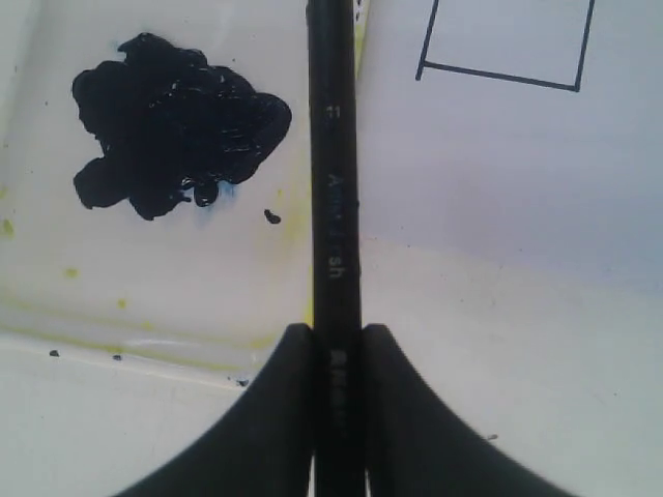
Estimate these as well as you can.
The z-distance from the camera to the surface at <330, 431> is 10.3 cm.
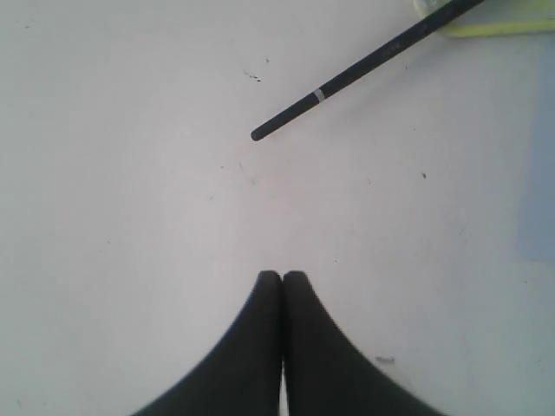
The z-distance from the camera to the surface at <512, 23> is 30.3 cm.
